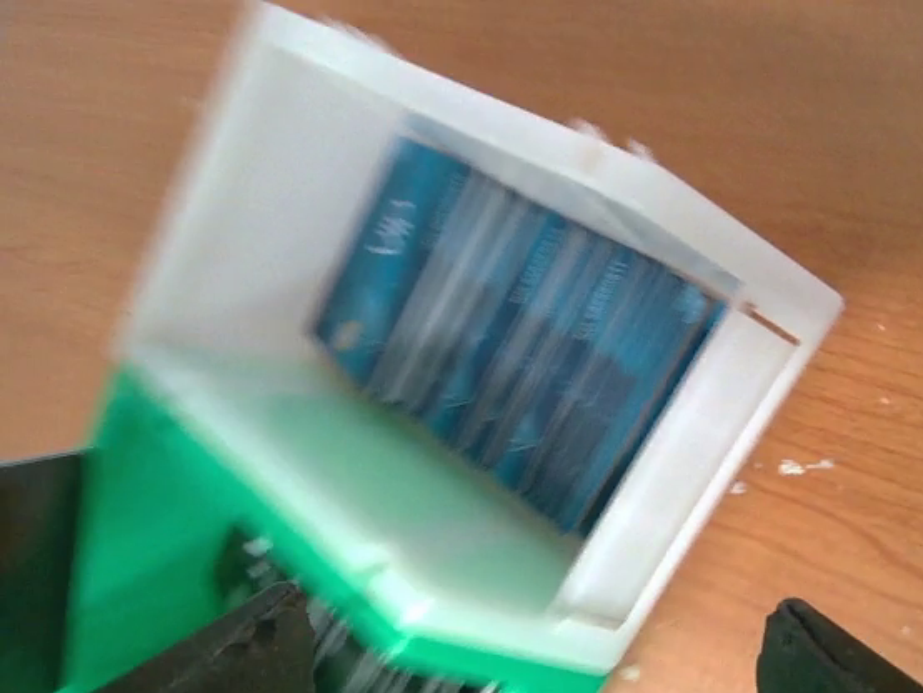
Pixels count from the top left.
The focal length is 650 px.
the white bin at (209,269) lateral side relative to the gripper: Left
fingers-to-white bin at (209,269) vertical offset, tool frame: 1.1 cm up
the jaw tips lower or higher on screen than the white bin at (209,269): Lower
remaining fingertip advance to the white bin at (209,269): 13.8 cm
